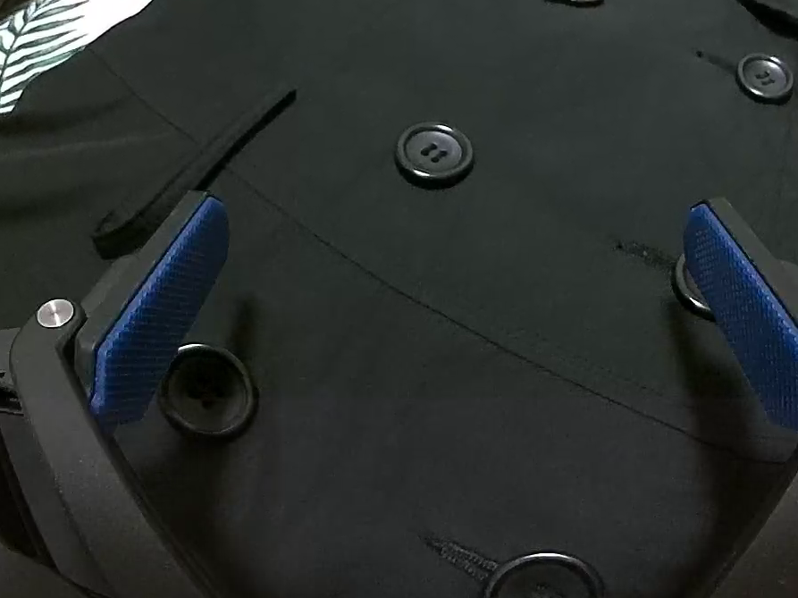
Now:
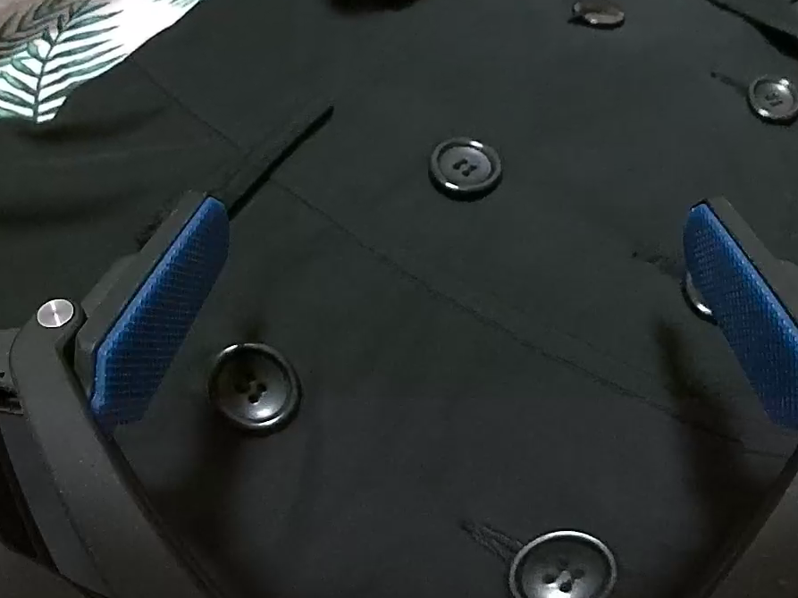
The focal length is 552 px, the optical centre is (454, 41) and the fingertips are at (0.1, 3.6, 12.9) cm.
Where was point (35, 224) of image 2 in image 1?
out of view
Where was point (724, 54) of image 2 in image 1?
[709, 33]
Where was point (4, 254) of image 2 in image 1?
out of view
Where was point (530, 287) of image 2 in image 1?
[500, 284]
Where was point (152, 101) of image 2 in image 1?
[110, 92]
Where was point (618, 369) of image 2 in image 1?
[591, 372]
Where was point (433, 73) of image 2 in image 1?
[401, 56]
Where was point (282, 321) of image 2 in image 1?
[237, 320]
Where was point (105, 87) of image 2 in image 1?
[64, 77]
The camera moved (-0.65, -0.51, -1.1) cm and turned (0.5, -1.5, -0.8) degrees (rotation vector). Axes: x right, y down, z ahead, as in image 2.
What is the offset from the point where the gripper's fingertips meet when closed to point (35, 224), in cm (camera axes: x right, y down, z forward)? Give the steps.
Same point in image 1: out of view, so can't triangulate
Estimated depth: about 14.0 cm
Right of the camera: about -14.3 cm
Down from the camera: about 6.3 cm
Offset = (right, down, depth) - fingertips = (-14.3, 6.3, 14.0) - (0.1, 3.6, 12.9) = (-14.4, 2.7, 1.1) cm
Would the fingertips close on that exact spot? no
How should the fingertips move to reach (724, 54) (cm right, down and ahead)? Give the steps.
Same point in image 1: (709, 33)
Lens distortion: too large to triangulate
Estimated depth: about 21.9 cm
Right of the camera: about 11.7 cm
Down from the camera: about 0.6 cm
Offset = (right, down, depth) - fingertips = (11.7, 0.6, 21.9) - (0.1, 3.6, 12.9) = (11.6, -3.0, 9.0) cm
Would the fingertips close on that exact spot? no
